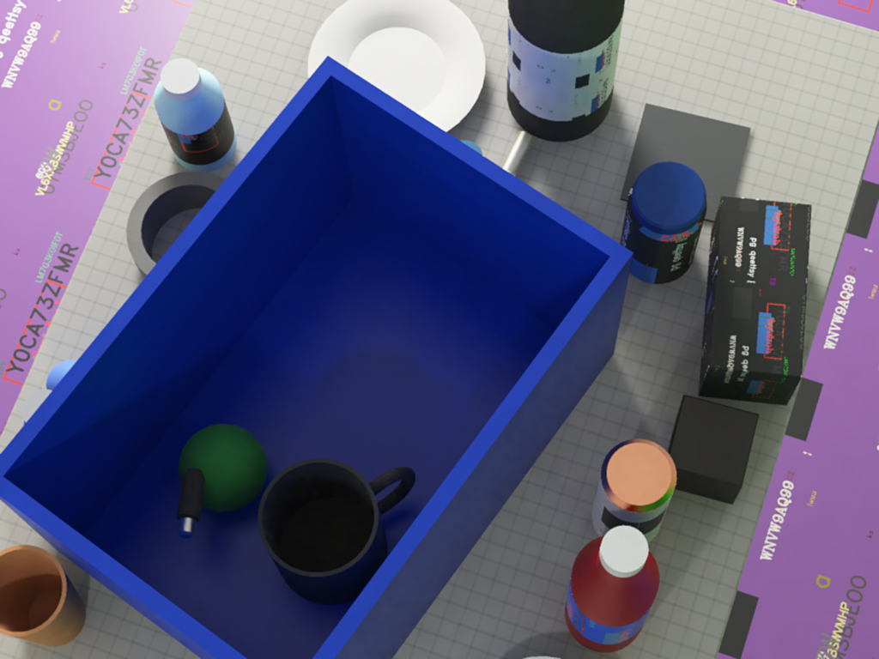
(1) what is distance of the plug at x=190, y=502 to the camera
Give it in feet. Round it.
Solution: Maybe 4 feet.
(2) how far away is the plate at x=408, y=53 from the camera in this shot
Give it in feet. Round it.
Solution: The depth is 5 feet.
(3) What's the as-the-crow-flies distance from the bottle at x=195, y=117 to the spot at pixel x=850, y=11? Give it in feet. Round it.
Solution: 4 feet or so.
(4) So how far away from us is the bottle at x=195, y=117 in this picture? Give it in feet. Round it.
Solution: Close to 5 feet.
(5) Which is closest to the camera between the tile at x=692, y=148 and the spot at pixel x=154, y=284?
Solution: Going with the spot at pixel x=154, y=284.
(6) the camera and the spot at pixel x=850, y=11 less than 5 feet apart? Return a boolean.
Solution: False
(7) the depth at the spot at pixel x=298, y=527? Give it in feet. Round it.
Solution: About 5 feet from the camera.
